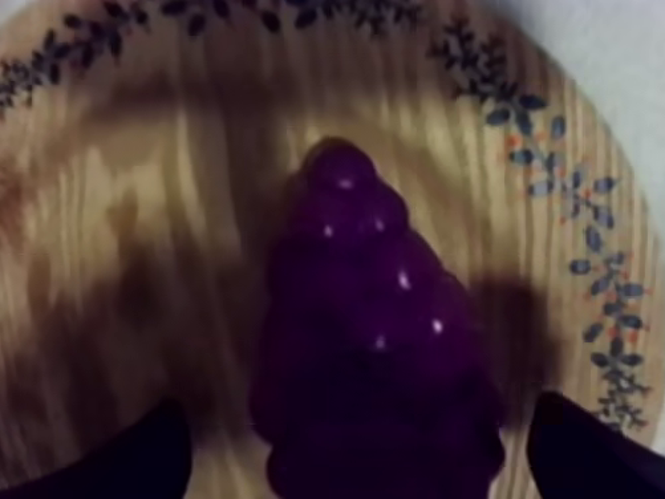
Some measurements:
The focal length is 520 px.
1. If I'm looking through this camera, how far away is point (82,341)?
18.4 cm
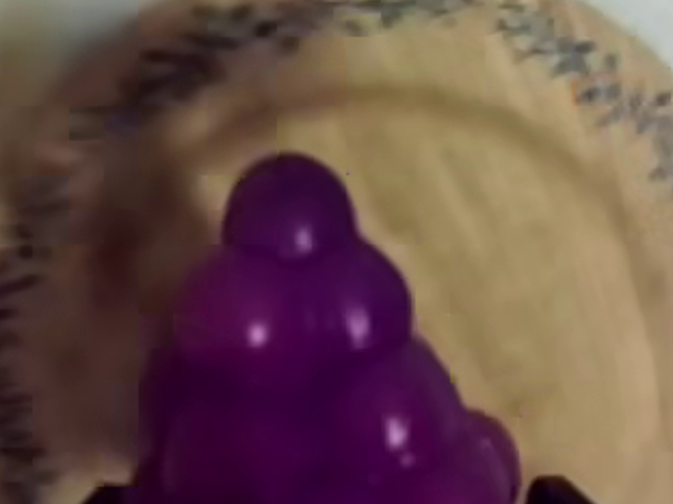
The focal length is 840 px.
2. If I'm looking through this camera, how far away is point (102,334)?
31.9 cm
